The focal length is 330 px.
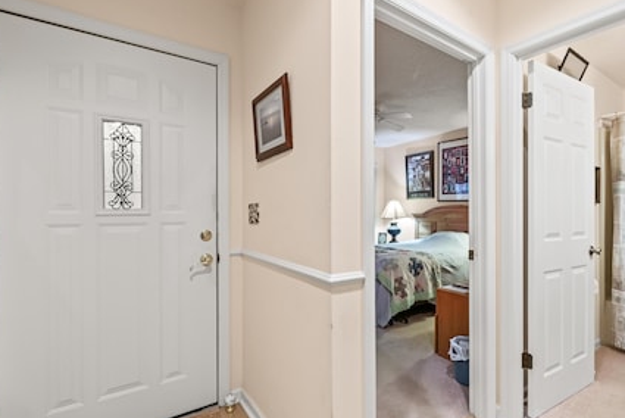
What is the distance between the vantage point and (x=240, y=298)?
2.16m

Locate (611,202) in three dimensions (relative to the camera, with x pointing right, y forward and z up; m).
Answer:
(2.72, 2.60, 0.06)

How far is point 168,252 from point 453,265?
9.07 ft

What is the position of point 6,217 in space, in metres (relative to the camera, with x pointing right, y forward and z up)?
(-1.28, 1.69, -0.03)

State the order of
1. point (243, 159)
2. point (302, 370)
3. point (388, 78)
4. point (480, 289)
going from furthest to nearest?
point (388, 78) > point (243, 159) > point (480, 289) > point (302, 370)

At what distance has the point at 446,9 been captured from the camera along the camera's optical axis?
4.94 feet

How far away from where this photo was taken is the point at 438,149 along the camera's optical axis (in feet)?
16.1

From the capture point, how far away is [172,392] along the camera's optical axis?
1992 mm

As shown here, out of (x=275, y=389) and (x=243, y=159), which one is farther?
(x=243, y=159)

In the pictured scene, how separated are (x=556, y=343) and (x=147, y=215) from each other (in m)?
2.42

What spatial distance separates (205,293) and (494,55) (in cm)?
215

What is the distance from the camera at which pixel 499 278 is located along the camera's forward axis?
1701 mm

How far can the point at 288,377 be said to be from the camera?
1.57 meters

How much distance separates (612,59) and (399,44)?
170 centimetres

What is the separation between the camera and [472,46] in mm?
1595

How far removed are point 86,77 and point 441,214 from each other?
4.39m

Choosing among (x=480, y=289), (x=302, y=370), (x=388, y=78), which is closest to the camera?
(x=302, y=370)

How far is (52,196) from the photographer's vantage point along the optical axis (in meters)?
1.75

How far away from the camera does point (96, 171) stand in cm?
182

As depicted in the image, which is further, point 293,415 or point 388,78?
point 388,78

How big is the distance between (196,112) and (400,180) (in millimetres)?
4372

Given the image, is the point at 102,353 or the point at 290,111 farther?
the point at 102,353

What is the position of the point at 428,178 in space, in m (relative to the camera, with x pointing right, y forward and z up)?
(1.93, 5.12, 0.49)
